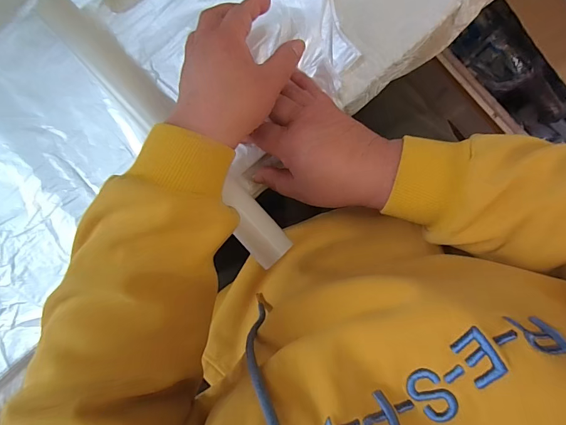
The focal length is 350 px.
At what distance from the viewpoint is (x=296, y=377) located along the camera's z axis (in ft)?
0.703

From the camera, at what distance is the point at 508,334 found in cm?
16.2

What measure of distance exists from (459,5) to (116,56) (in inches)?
13.62

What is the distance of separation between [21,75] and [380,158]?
395 mm

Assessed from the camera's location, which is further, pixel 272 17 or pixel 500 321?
pixel 272 17

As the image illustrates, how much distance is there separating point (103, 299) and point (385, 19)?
1.129ft

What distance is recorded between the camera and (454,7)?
0.328 m

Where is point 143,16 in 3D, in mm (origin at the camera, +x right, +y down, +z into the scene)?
(-149, -210, 369)

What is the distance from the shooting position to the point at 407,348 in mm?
189

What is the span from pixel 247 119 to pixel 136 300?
0.148 metres

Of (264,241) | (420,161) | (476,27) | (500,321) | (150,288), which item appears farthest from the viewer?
(476,27)

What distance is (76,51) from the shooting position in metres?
0.350

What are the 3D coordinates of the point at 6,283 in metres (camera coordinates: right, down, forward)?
(-0.304, 0.077, 0.392)

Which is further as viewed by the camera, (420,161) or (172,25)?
(172,25)

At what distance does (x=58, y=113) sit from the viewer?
382 millimetres

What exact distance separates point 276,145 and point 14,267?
324 millimetres

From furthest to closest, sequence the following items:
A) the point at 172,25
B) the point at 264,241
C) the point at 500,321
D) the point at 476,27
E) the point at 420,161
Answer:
the point at 476,27 > the point at 172,25 > the point at 264,241 > the point at 420,161 > the point at 500,321

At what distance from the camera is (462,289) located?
20.8 centimetres

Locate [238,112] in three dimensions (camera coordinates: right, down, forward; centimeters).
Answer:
(-3.3, -7.6, 26.1)

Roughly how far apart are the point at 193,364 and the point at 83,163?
0.849 ft

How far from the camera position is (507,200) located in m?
0.245

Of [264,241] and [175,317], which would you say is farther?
[264,241]

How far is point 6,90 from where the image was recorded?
382mm
